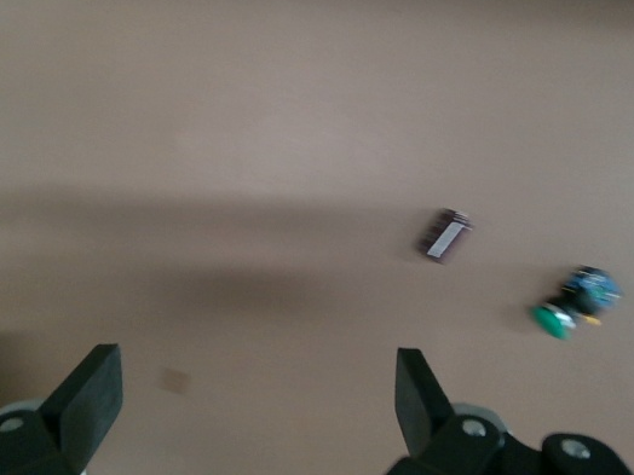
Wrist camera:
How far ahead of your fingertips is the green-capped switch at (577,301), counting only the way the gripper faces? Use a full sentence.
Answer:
The remaining forward travel before the fingers are even with the green-capped switch at (577,301) is 11.6 in.
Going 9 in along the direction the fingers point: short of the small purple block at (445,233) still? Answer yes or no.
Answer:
yes
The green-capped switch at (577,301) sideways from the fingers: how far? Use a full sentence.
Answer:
Measured left/right from the fingertips, the green-capped switch at (577,301) sits 11.9 in right.
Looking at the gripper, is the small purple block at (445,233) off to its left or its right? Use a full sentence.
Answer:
The small purple block at (445,233) is positioned to the gripper's right.
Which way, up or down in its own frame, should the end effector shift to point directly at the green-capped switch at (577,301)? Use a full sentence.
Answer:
For pointing at the green-capped switch at (577,301), the required vertical shift in gripper coordinates is down.
